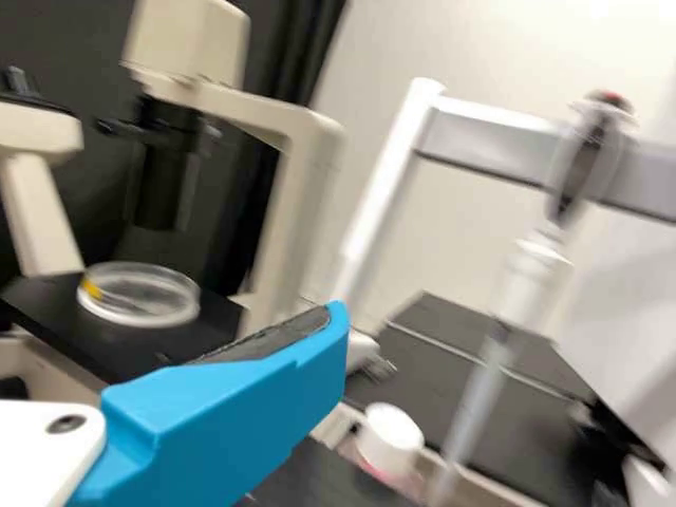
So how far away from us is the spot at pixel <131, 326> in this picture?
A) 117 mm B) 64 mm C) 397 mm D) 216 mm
C)
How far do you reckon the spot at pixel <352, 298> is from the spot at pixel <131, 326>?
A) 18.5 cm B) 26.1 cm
A)
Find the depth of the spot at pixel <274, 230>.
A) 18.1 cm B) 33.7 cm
B)
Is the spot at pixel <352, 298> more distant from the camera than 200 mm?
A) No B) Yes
B)
